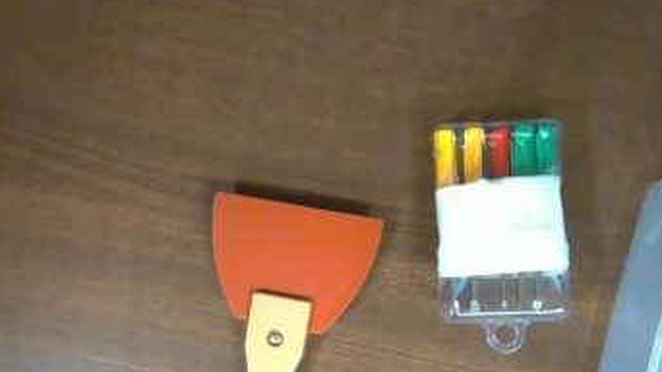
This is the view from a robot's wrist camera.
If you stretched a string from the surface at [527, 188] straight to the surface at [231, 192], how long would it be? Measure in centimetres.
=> Close to 17.0 centimetres.
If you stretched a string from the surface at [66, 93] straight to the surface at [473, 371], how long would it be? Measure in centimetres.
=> Close to 29.7 centimetres.
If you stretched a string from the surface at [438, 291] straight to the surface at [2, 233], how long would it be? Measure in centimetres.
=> Close to 26.9 centimetres.
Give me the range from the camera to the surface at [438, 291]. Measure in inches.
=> I'd say 14.2 inches.
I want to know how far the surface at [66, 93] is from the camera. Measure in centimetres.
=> Looks like 39.3 centimetres.
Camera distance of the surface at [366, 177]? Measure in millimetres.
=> Depth: 372 millimetres.
